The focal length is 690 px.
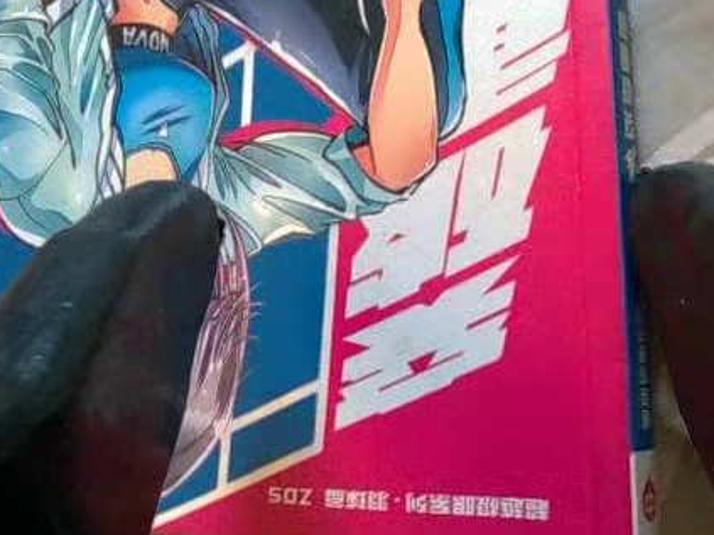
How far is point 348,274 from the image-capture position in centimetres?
12.2

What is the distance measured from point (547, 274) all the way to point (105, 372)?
65 mm

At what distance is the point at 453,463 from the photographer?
10.4 cm

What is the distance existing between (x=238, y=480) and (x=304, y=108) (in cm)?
7.2

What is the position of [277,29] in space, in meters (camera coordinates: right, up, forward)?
(-0.016, 0.048, 0.139)

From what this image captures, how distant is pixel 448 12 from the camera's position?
0.117 meters

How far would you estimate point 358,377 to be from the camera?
11.8cm

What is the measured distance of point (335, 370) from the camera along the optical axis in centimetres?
12.1

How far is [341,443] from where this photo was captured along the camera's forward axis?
117 mm

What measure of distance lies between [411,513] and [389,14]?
8.8 centimetres

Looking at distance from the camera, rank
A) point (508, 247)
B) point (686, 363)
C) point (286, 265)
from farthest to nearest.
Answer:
point (286, 265)
point (508, 247)
point (686, 363)

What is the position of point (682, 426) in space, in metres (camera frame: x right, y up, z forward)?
(0.051, -0.025, 0.101)

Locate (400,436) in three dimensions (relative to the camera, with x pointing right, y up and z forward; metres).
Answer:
(0.007, -0.028, 0.111)

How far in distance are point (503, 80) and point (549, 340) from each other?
0.044 meters

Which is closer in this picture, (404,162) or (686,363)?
(686,363)

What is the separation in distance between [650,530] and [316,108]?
0.304 feet

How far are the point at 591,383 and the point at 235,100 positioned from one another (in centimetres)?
9.2

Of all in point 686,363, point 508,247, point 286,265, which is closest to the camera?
point 686,363

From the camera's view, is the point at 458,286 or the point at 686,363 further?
the point at 458,286

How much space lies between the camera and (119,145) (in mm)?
157

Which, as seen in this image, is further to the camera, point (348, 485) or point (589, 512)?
point (348, 485)

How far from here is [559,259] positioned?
0.328 ft

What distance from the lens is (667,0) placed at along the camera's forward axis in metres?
0.102
